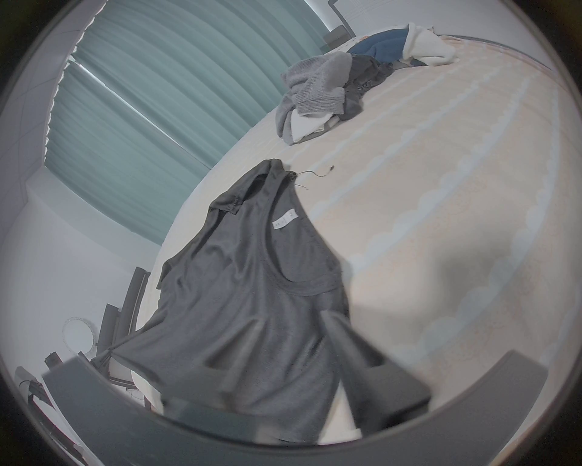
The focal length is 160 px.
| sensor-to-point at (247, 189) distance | 27.3 centimeters |
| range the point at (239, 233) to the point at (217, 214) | 12.8 centimeters |
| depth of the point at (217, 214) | 33.1 centimeters |
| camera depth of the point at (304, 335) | 10.7 centimeters |
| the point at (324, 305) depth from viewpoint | 11.2 centimeters |
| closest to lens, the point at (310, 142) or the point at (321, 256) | the point at (321, 256) |
